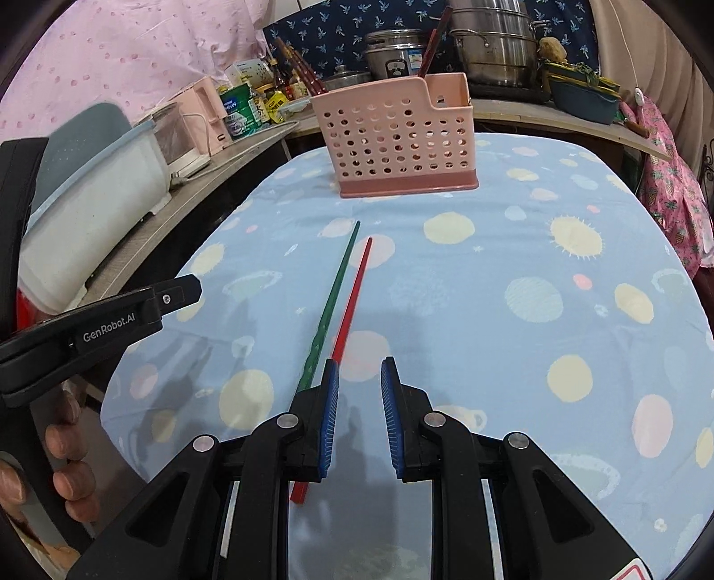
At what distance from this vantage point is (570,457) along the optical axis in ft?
0.35

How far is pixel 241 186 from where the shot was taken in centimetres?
66.2

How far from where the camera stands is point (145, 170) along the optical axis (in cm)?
35.2

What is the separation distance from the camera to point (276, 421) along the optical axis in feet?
0.24

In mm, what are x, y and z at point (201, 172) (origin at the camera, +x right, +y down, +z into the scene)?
(-381, -307, 536)

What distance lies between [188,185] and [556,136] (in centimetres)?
86.6

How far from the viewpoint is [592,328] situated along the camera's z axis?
152 millimetres

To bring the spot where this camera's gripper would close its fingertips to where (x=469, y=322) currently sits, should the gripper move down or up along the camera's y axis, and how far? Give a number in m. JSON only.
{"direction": "up", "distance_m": 0.020}

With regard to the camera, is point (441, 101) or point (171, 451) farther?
point (441, 101)

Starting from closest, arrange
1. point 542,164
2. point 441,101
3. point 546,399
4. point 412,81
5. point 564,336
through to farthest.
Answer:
point 546,399
point 564,336
point 412,81
point 441,101
point 542,164

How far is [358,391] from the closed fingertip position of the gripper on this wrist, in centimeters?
5.4

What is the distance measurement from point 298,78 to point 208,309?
1092 millimetres

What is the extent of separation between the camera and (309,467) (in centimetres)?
6.3

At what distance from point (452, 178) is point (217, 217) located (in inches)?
22.43

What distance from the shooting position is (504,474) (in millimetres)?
58

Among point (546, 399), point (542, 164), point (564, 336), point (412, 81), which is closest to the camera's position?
point (546, 399)

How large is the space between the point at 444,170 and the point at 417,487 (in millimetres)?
322

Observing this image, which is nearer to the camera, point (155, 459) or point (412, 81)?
point (155, 459)

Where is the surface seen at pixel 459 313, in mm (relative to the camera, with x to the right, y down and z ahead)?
(75, 11, 198)

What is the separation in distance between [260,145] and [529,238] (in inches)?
22.32

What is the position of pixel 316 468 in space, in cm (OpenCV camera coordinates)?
(-1.1, 4.5, 6.3)

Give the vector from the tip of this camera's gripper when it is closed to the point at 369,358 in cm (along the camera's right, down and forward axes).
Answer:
(0.6, 0.5, 6.3)

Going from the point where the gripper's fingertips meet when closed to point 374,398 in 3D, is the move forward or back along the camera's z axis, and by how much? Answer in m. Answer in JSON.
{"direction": "forward", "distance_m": 0.042}

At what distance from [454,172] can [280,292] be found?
0.811ft

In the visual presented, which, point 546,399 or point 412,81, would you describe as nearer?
point 546,399

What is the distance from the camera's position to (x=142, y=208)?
38.1 centimetres

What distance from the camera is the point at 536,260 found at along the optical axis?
0.686ft
